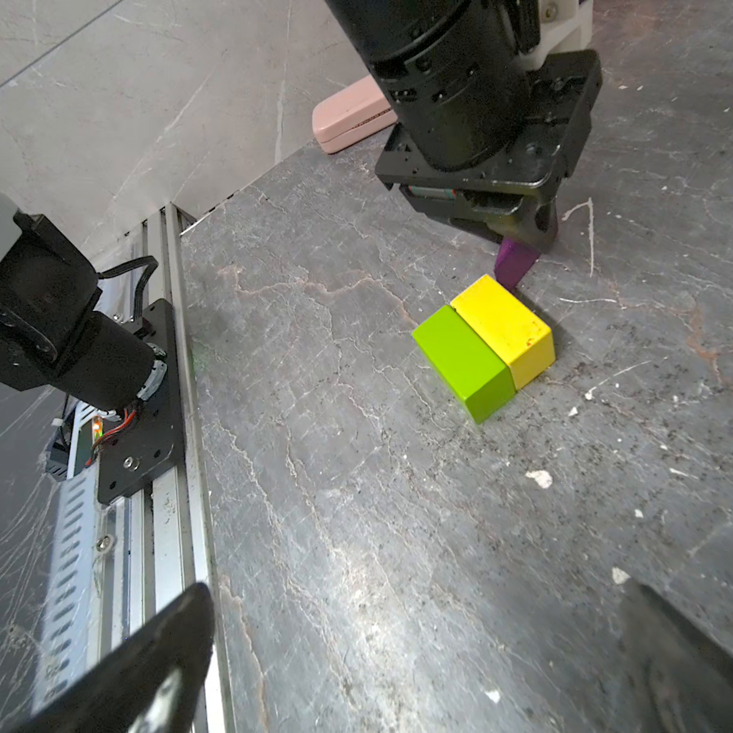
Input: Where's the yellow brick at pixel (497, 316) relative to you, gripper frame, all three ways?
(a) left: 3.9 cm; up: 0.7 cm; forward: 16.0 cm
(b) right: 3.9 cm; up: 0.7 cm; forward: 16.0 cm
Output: b
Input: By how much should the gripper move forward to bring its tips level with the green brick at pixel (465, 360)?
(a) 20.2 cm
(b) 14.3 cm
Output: b
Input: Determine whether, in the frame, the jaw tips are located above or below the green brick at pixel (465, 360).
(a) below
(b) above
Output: a
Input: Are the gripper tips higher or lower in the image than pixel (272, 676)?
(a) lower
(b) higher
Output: b
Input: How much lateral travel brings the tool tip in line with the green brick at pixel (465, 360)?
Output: right: 2.0 cm
